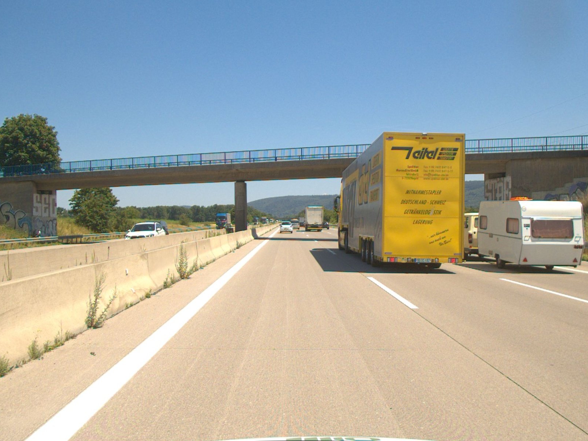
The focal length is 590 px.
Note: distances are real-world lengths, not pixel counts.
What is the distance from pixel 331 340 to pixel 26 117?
71.9m

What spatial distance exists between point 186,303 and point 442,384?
6.38 meters

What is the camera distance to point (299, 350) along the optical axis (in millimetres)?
7005

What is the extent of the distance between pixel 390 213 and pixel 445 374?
1116 centimetres

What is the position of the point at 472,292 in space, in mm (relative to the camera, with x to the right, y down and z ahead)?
(3886, 1499, 12871)

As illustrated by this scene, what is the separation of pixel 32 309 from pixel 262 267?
1273 centimetres

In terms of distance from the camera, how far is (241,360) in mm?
6720

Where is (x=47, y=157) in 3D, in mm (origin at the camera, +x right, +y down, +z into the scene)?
(-29228, -7111, 70891)

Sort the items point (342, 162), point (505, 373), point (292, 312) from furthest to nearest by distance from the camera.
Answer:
1. point (342, 162)
2. point (292, 312)
3. point (505, 373)

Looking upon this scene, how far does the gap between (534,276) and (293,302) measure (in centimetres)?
901

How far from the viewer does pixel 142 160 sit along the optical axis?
54.8 m

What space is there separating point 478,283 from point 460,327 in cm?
652

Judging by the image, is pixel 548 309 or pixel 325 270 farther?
pixel 325 270

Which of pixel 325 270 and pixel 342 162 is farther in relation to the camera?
pixel 342 162

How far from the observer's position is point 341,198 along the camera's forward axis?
32.3 metres

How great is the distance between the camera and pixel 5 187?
199 feet

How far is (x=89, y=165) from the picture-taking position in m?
56.8

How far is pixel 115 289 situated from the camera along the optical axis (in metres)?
10.2

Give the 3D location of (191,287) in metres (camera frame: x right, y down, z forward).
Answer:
(-2.34, 1.46, 13.56)

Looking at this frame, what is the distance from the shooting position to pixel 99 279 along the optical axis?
9014 mm

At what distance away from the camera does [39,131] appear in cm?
7081

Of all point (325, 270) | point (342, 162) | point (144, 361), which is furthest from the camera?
point (342, 162)
